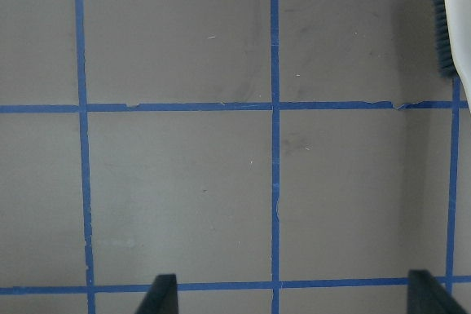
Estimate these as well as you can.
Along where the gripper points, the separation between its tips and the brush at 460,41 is 29.5 centimeters.
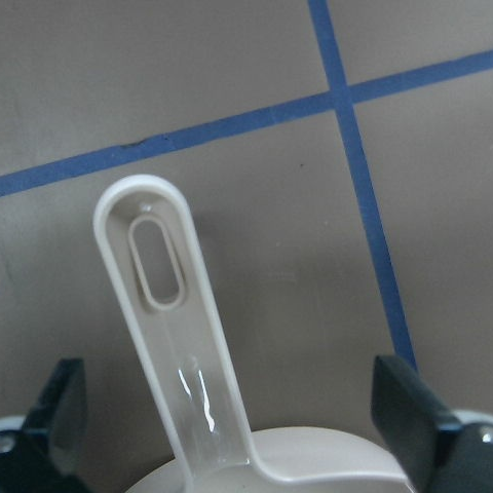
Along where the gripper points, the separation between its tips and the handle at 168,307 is 8.9 centimeters.
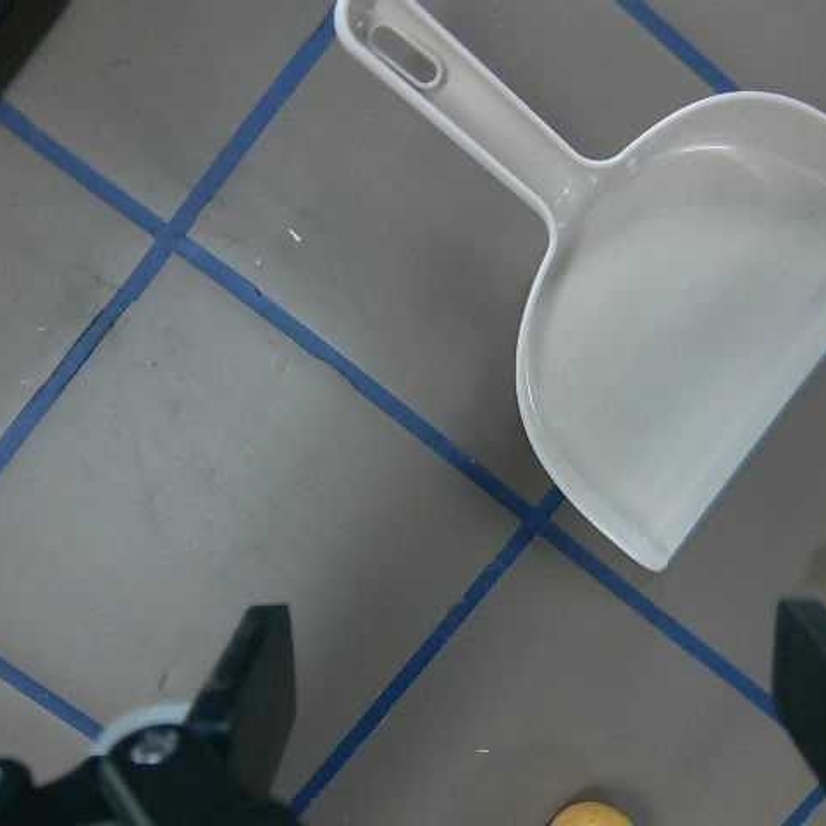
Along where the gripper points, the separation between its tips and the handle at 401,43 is 21.3 centimeters.
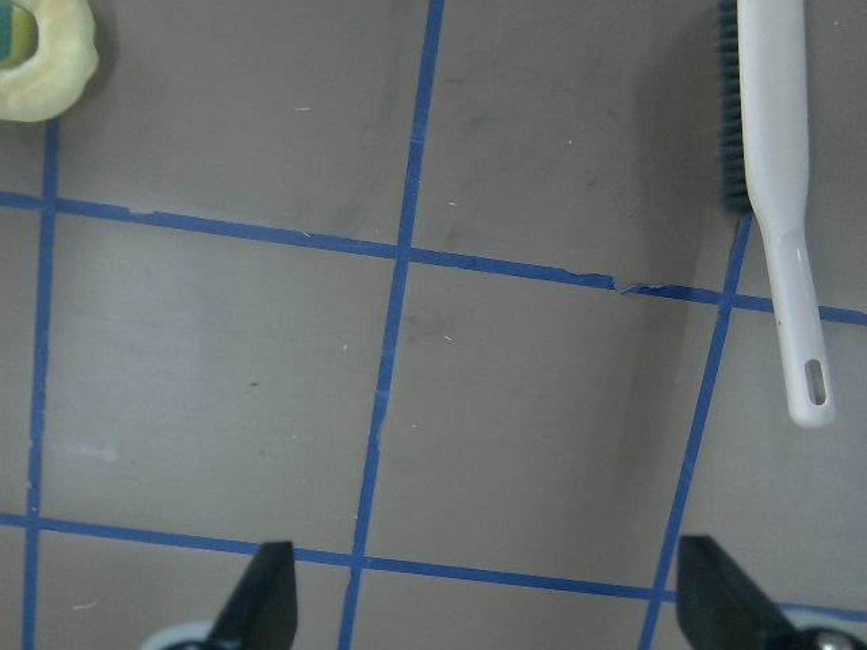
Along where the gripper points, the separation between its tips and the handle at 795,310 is 23.5 centimeters.
